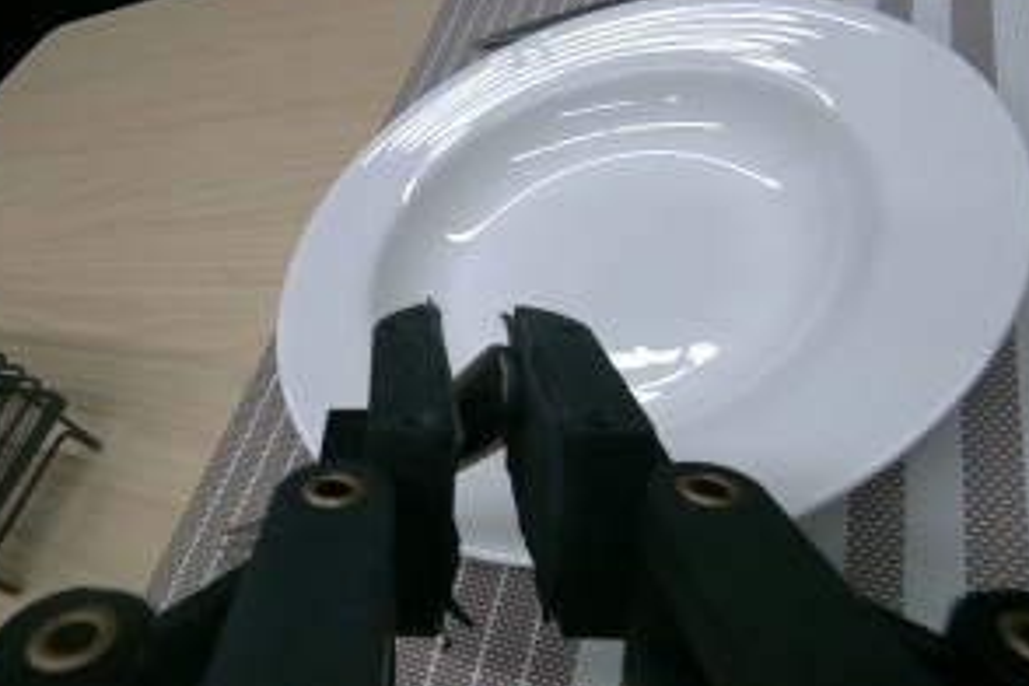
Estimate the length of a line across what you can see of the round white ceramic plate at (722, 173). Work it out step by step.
True size ≈ 21.2 cm
Opposite edges: (329, 189), (1022, 285)
Size in pixels = √((1022 − 329)² + (285 − 189)²) = 700 px
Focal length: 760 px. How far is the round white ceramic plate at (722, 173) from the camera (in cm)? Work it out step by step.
Depth = focal length × true size / size in pixels = 760 × 21.2 / 700 = 23.0 cm
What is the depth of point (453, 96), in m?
0.300
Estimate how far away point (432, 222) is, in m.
0.284
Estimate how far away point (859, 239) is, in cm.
20.1
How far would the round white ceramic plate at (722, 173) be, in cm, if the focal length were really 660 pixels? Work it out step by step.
Depth = focal length × true size / size in pixels = 660 × 21.2 / 700 = 20.0 cm
